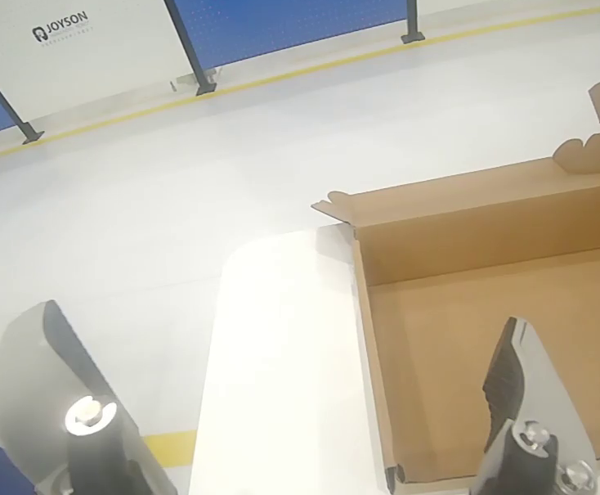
Quick one: depth of the surface at <107, 281>?
a: 1.783 m
b: 2.982 m
a
the depth at the surface at <552, 106>?
a: 1.923 m
b: 3.192 m
a
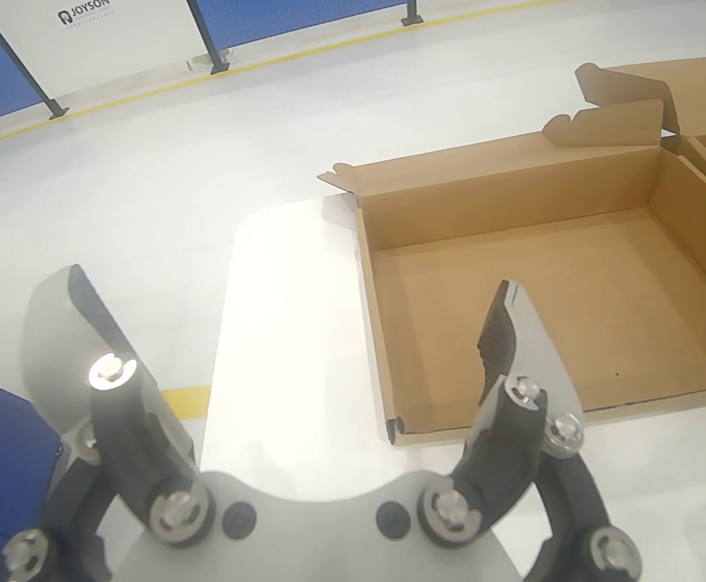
Quick one: depth of the surface at <128, 160>?
a: 0.555 m
b: 0.282 m
c: 1.092 m
d: 2.147 m
d
the depth at the surface at <554, 334>?
a: 0.519 m
b: 1.266 m
c: 0.811 m
d: 0.332 m
d
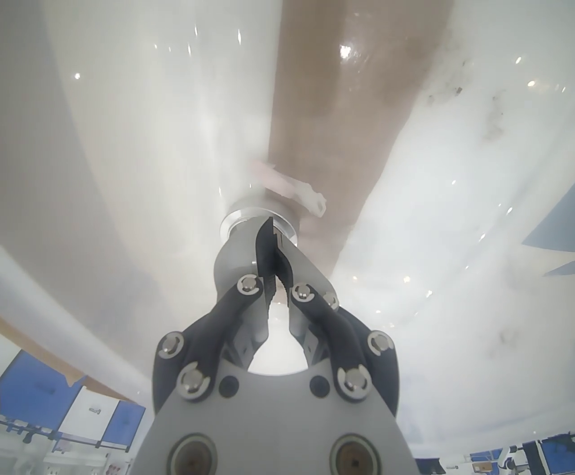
Quick one: depth of the surface at <322, 52>?
a: 0.038 m
b: 0.084 m
c: 0.185 m
b
the depth at the surface at <318, 392>?
a: 0.061 m
b: 0.036 m
c: 0.103 m
a
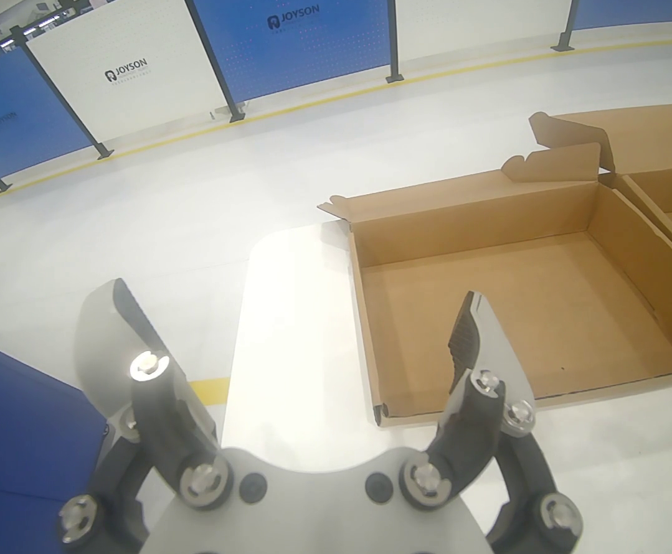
Quick one: depth of the surface at <187, 78>?
a: 2.728 m
b: 5.247 m
a
the depth at the surface at <304, 183>?
a: 2.829 m
b: 0.932 m
c: 1.349 m
d: 1.954 m
d
